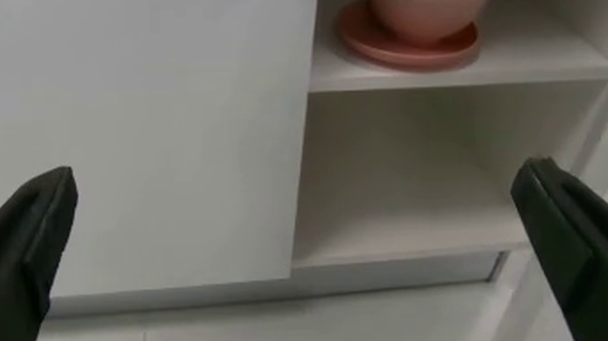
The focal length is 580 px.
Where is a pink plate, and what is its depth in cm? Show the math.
Pixel: (406, 50)
Edge pixels: (335, 24), (477, 56)
Span in the image = sqrt((477 - 335)^2 + (56 - 24)^2) = 146 px
Real span ≈ 17.4 cm
Depth = focal length * real span / span in the image = 580 * 17.4 / 146 = 69.1 cm
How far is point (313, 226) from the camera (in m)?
0.873
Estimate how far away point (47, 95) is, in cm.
58.7
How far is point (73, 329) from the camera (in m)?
0.865
